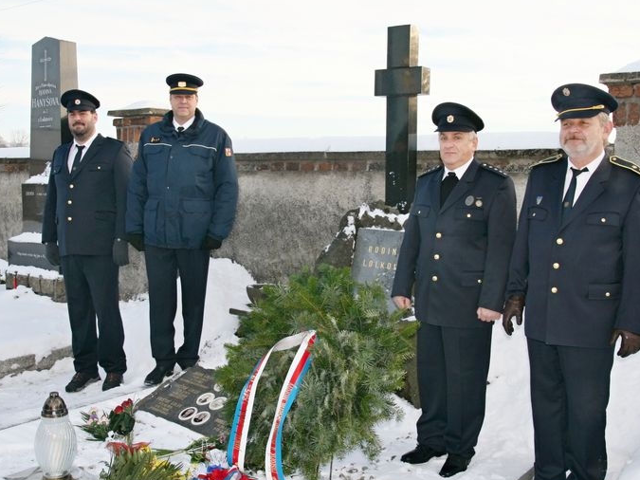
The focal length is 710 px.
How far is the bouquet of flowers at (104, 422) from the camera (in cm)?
391.6
